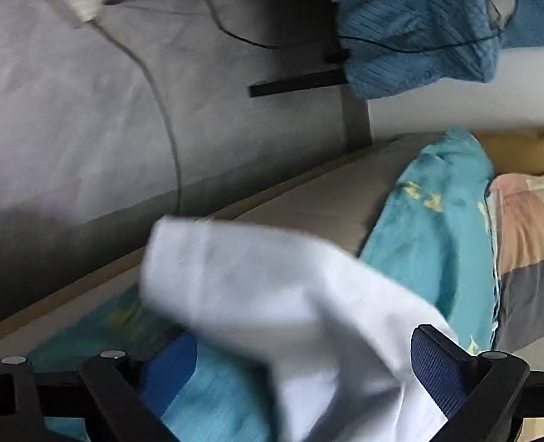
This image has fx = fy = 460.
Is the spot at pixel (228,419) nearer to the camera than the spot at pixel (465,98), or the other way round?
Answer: the spot at pixel (228,419)
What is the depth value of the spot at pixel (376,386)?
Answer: around 6.1 in
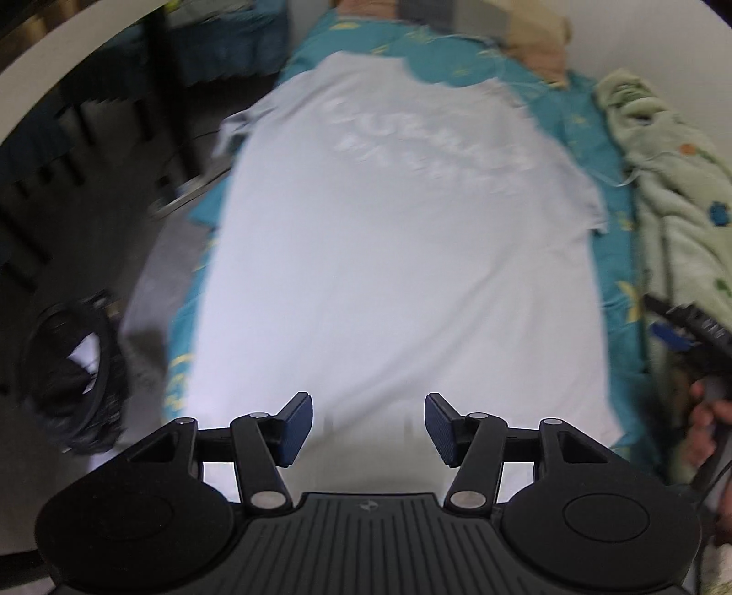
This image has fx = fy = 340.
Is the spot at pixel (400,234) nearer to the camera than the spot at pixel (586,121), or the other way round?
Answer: the spot at pixel (400,234)
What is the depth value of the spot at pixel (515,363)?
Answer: around 14.1 in
